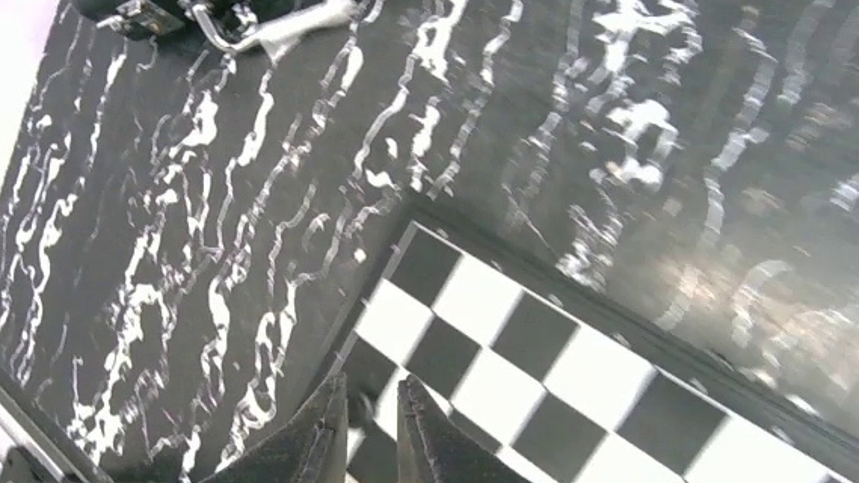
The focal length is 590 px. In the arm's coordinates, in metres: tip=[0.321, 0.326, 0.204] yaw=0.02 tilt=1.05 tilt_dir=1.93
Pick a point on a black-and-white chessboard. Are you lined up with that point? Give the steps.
Black-and-white chessboard: at (584, 399)
Going straight down, the gripper lands at: (540, 379)
Offset right in the image ≈ 0.021 m
Offset up in the image ≈ -0.009 m
Image right, in the arm's axes = (cos(yaw), sin(yaw)) = (cos(0.02), sin(0.02)) = (1.000, 0.020)
Image up, in the arm's axes = (-sin(yaw), cos(yaw)) = (-0.020, 1.000)
Move = offset right × image right + offset up × image up = 0.021 × (1.000, 0.020) + (-0.009) × (-0.020, 1.000) = (0.021, -0.009) m
New position = tip + move = (0.321, 0.326) + (0.021, -0.009) = (0.342, 0.317) m
Length of the move = √(0.021² + (-0.009)²) = 0.023 m
Lined up (within 0.02 m)? 0.023 ≥ 0.02, so no
